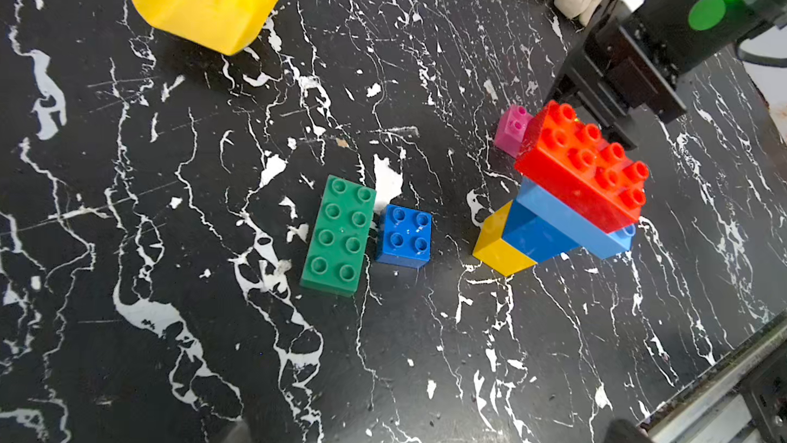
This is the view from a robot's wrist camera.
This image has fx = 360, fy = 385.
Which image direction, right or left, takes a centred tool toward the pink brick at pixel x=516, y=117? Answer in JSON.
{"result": "right"}
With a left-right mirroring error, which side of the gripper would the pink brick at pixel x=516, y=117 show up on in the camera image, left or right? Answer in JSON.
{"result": "left"}
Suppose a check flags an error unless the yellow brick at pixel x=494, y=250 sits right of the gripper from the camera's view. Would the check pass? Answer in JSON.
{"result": "yes"}
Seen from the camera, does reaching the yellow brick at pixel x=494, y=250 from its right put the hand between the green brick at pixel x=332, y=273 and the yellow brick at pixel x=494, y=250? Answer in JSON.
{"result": "no"}
